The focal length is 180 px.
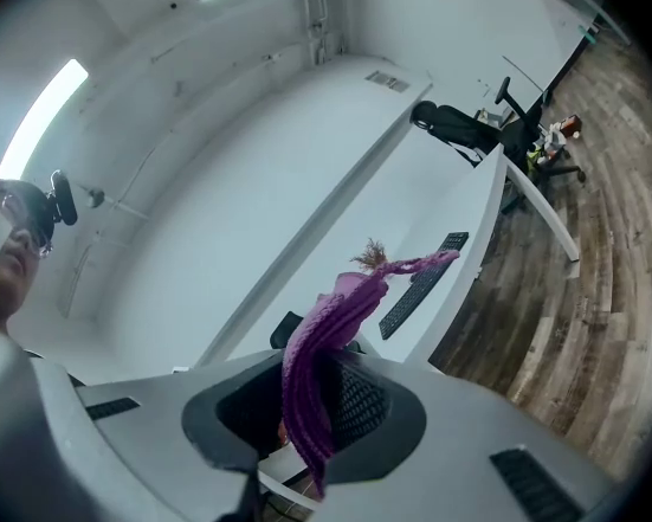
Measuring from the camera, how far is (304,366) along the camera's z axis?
0.09 metres

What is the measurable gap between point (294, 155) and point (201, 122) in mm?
1090

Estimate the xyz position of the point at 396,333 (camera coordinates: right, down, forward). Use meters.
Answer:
(0.231, 0.230, 0.541)

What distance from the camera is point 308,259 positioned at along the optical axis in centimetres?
145.9

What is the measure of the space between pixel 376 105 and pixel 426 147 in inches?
28.50

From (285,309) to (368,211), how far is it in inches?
42.98

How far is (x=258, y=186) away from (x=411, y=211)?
137.5 centimetres

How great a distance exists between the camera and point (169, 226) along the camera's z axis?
4.470 ft

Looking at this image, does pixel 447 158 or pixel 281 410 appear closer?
pixel 281 410

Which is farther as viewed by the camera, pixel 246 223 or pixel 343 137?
pixel 343 137

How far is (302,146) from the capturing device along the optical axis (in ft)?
5.00

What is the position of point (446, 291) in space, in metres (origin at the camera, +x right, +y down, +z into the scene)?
(0.330, 0.082, 0.444)

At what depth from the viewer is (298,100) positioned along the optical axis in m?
1.68

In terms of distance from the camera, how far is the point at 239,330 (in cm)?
133.6

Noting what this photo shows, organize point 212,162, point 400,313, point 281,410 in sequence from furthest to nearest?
point 212,162 → point 400,313 → point 281,410

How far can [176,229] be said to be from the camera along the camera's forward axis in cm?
135.7

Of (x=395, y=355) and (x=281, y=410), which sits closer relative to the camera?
(x=281, y=410)

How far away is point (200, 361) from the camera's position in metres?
1.18

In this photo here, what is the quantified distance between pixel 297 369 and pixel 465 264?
1.781ft

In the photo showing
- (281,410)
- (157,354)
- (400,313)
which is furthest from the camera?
(157,354)

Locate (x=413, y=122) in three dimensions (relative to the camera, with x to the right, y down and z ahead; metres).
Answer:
(0.680, -1.037, 1.106)

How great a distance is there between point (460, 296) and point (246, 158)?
1905 millimetres

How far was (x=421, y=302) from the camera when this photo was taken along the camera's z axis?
0.53 m
